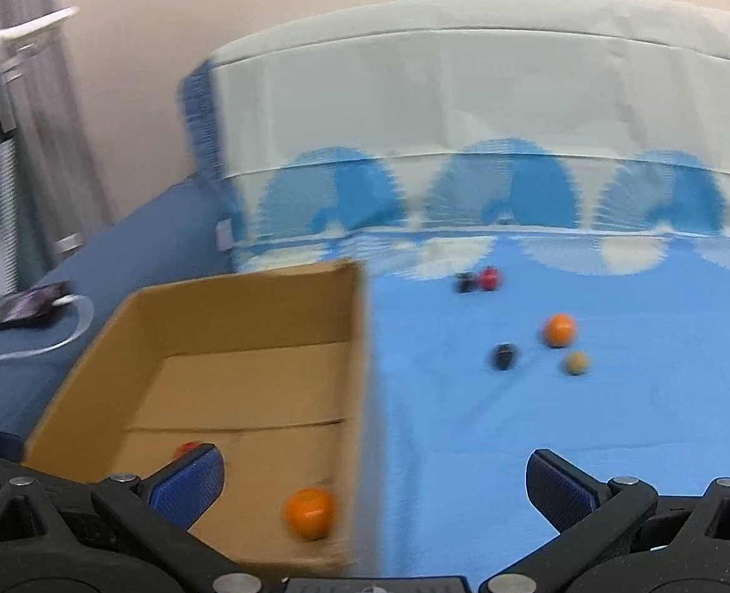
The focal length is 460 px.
Prompt: distance camera the blue sheet at (660, 422)
(in cm) Format: JSON
Response: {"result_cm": 38.7}

Prompt: Give the depth of pixel (703, 148) relative to the camera. (in cm) Format: JSON
Response: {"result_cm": 63.8}

Prompt: distance from camera to pixel (647, 395) (cm)? Format: JSON
Response: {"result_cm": 42.1}

Prompt: In the actual world, the blue sheet at (660, 422) is how far from pixel (647, 395) (cm)? Format: JSON
Response: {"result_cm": 4.0}

